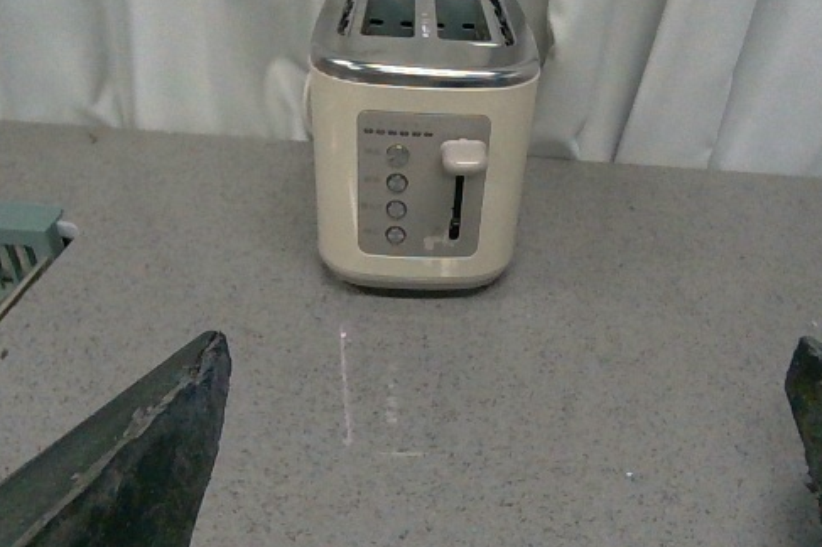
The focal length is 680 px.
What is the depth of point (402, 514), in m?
0.357
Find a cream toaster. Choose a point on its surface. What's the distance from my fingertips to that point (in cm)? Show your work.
Where the fingertips would meet: pixel (508, 355), depth: about 10.2 cm
Cream toaster: pixel (449, 206), depth: about 45.6 cm
Forward = object depth - fingertip depth = 45.6 - 10.2 = 35.4 cm
Right of the fingertips: about -0.4 cm
Down from the fingertips: about -3.6 cm
Distance = sqrt(forward^2 + right^2 + down^2) = sqrt(35.4^2 + (-0.4)^2 + (-3.6)^2) = 35.6 cm
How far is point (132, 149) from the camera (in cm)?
69.7
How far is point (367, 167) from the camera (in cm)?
44.0
